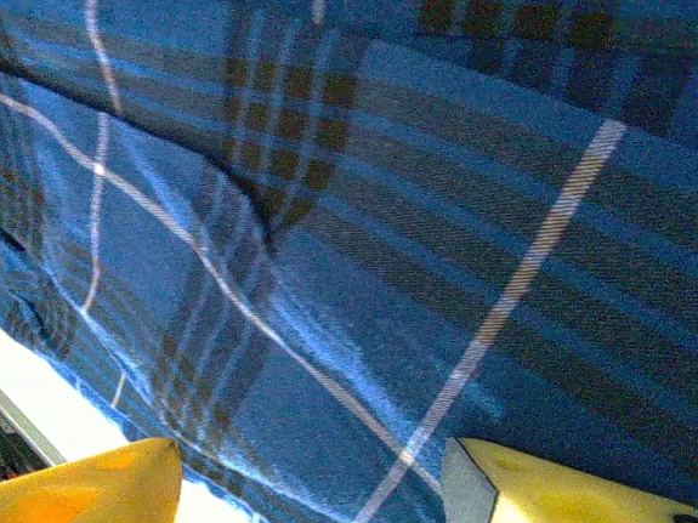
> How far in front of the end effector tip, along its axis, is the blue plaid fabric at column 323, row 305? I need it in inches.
Roughly 1.5 inches.
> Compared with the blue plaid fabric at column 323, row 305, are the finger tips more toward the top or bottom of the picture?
Bottom.
